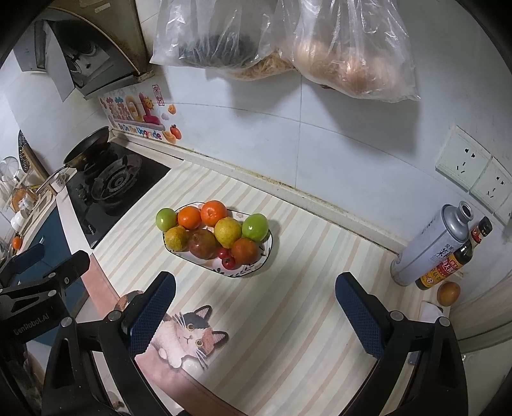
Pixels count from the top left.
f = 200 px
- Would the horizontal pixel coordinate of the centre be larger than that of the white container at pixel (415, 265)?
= no
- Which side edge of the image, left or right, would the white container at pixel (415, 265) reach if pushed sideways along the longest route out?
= left
